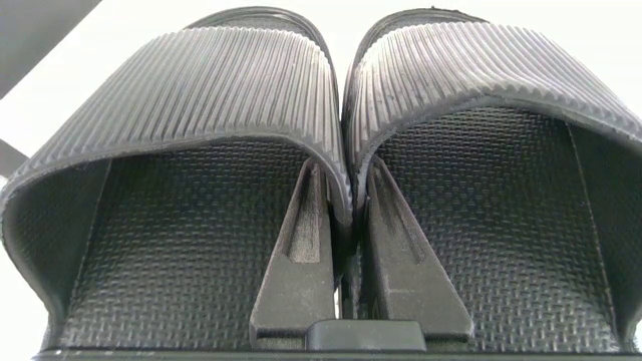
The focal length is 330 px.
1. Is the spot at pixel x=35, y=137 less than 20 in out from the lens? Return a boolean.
true
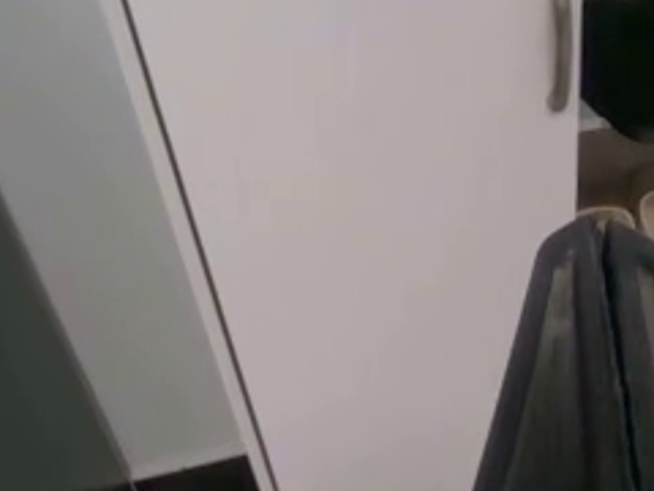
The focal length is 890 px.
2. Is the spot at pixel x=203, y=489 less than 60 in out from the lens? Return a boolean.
true
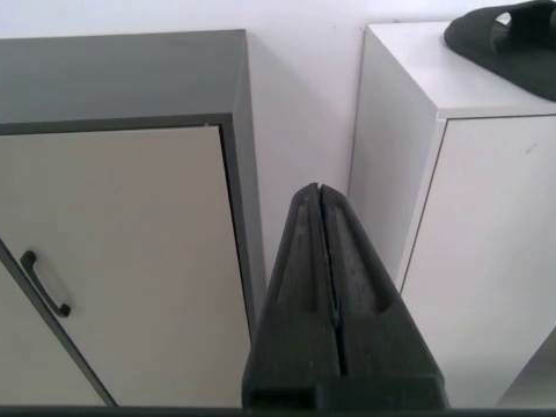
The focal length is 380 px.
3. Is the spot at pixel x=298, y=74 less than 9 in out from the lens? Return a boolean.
false
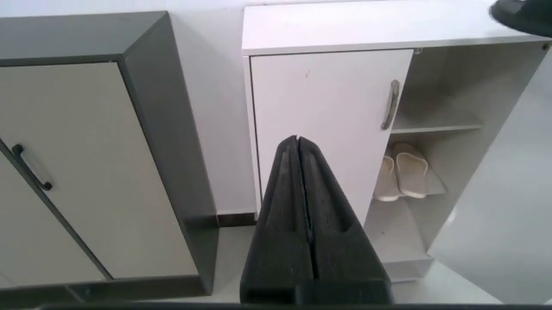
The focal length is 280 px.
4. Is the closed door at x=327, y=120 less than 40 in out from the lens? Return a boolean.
true
